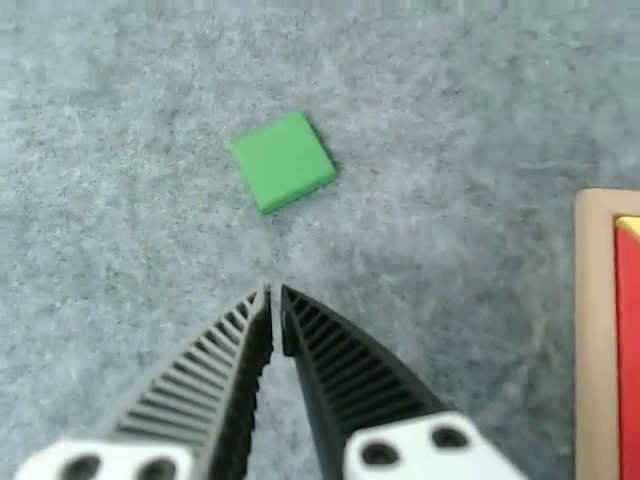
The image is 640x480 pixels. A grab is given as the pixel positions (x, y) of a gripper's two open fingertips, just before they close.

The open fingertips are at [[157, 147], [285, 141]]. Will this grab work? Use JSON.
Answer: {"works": false, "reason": "finger_hits_object"}

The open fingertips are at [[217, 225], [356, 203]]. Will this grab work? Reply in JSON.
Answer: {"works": false, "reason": "slips"}

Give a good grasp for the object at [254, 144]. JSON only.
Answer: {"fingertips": [[225, 194], [345, 137]]}

